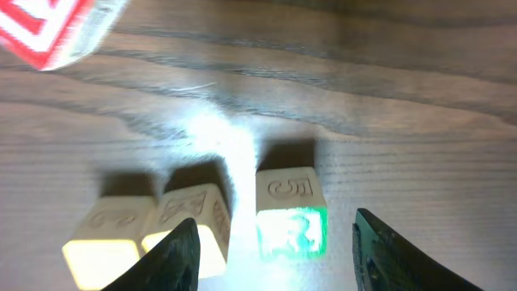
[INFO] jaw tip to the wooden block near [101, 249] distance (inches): 3.1
